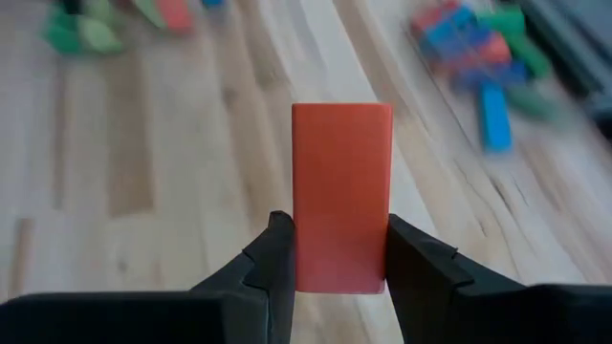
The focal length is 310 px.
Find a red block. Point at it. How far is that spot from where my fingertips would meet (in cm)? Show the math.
Where the fingertips would meet: at (342, 225), depth ≈ 10.9 cm
Red block: at (342, 132), depth ≈ 9.0 cm
Ahead = object depth - fingertip depth = 9.0 - 10.9 = -1.9 cm
Right of the fingertips ≈ -0.2 cm
Down from the fingertips ≈ -3.0 cm
Total distance = sqrt(ahead^2 + right^2 + down^2) = sqrt((-1.9)^2 + (-0.2)^2 + (-3.0)^2) = 3.6 cm
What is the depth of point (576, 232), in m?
0.300
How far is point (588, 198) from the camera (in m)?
0.315
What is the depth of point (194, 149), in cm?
33.8
